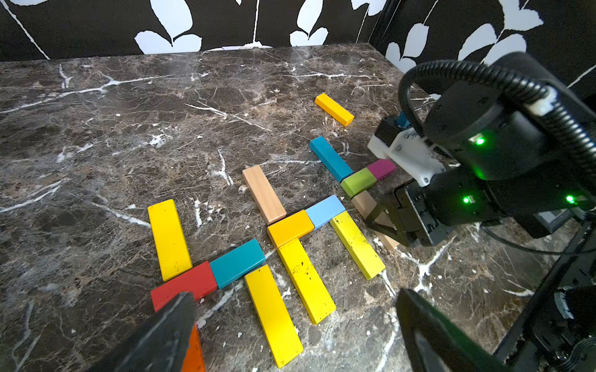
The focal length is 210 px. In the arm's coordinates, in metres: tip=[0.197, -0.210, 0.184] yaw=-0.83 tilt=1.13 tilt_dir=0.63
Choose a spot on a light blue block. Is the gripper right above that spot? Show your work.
Light blue block: pixel (330, 207)
Spot straight below the gripper: (260, 327)
Offset right in the picture ≈ 0.091 m
Offset up in the picture ≈ 0.144 m
Picture right, in the arm's axes = (cos(yaw), sin(yaw)) = (cos(-0.83), sin(-0.83)) = (0.675, -0.738)
Picture up, in the arm's axes = (-sin(yaw), cos(yaw)) = (0.738, 0.675)
Move = offset right × picture right + offset up × picture up = 0.091 × (0.675, -0.738) + 0.144 × (0.738, 0.675) = (0.168, 0.030) m
New position = tip + move = (0.197, -0.210) + (0.168, 0.030) = (0.365, -0.180) m
Length of the move = √(0.168² + 0.030²) = 0.171 m
Lined up (within 0.02 m)? 0.171 ≥ 0.02, so no
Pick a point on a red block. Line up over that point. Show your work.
Red block: pixel (197, 282)
Spot straight below the gripper: (260, 327)
Offset right in the picture ≈ -0.072 m
Offset up in the picture ≈ 0.038 m
Picture right, in the arm's axes = (cos(yaw), sin(yaw)) = (cos(-0.83), sin(-0.83)) = (0.675, -0.738)
Picture up, in the arm's axes = (-sin(yaw), cos(yaw)) = (0.738, 0.675)
Move = offset right × picture right + offset up × picture up = -0.072 × (0.675, -0.738) + 0.038 × (0.738, 0.675) = (-0.021, 0.079) m
New position = tip + move = (0.197, -0.210) + (-0.021, 0.079) = (0.176, -0.131) m
Length of the move = √((-0.021)² + 0.079²) = 0.082 m
Lined up before moving (within 0.02 m)? 0.082 ≥ 0.02, so no
